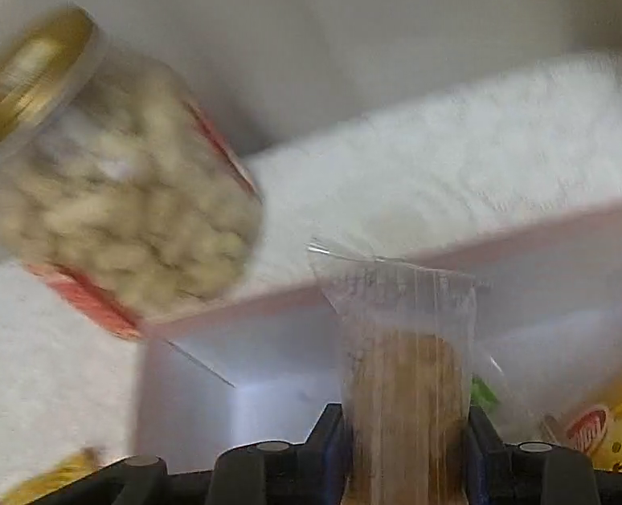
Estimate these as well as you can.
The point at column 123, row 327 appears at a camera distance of 27.3 cm.
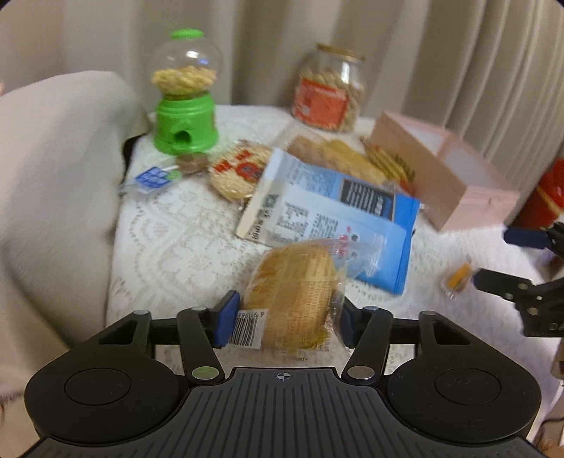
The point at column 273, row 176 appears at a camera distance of 23.9 cm.
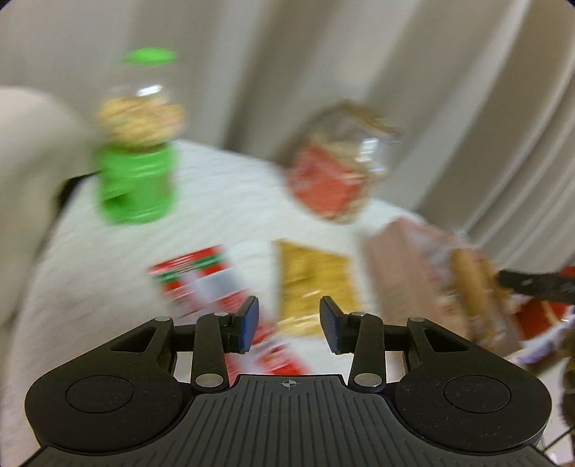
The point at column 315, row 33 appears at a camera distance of 25.4 cm.
